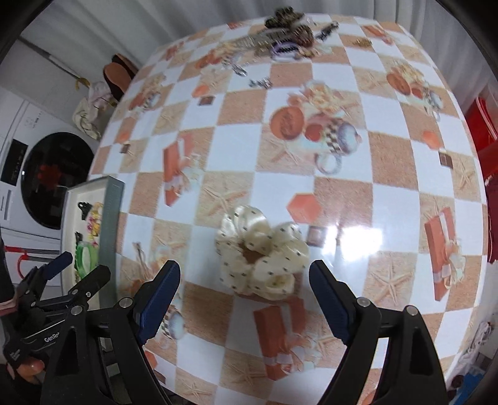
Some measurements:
> would the cream satin scrunchie be more than 30 mm across
Answer yes or no.
yes
> Estimate, in the real 3D scene, the distance from the tray at (99, 194) to the cream satin scrunchie at (268, 277). In mm, please. Number only.
350
> closer one? the tray / the cream satin scrunchie
cream satin scrunchie
